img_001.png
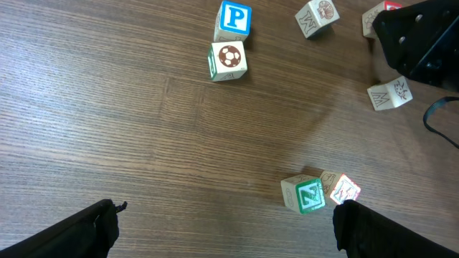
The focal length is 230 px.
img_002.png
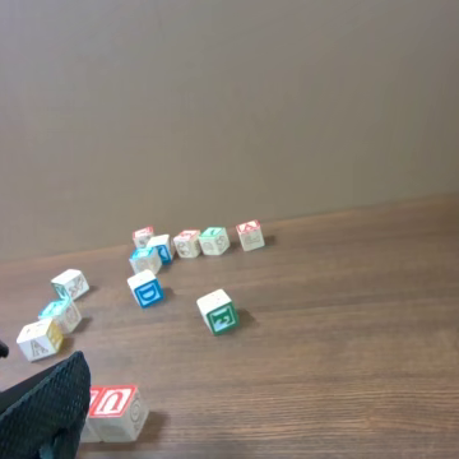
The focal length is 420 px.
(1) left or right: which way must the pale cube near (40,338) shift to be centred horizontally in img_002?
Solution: right
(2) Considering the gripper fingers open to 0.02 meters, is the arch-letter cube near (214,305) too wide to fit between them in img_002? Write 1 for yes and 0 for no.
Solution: 1
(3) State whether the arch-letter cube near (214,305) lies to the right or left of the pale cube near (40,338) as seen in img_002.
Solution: right
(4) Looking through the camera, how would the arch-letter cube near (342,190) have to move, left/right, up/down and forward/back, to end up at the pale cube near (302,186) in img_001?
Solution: left by 0.045 meters, up by 0.007 meters, back by 0.011 meters
